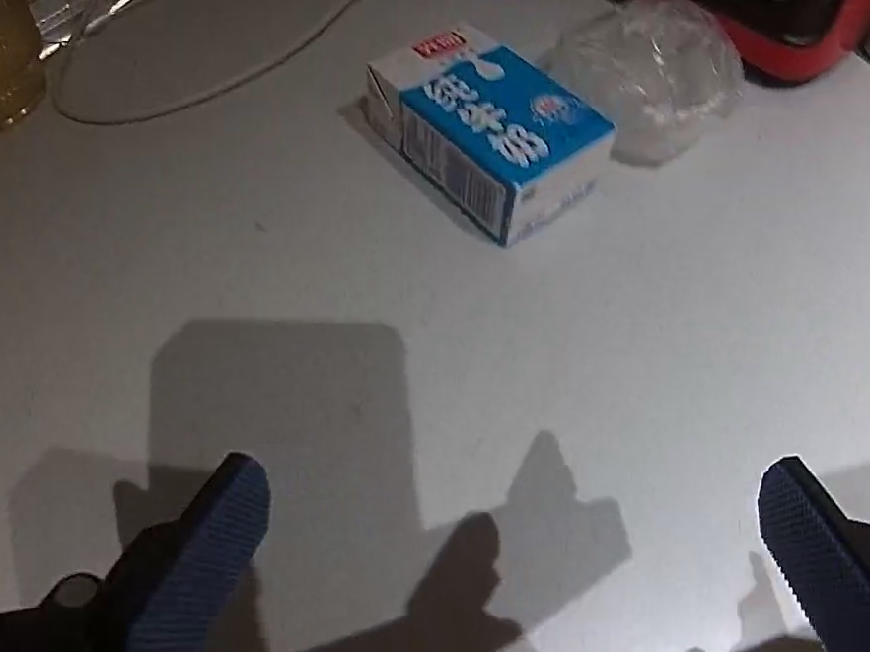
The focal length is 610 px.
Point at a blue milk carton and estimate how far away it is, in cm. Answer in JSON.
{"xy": [495, 139], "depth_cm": 24.4}
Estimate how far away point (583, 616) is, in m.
0.187
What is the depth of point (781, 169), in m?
0.323
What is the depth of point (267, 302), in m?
0.237
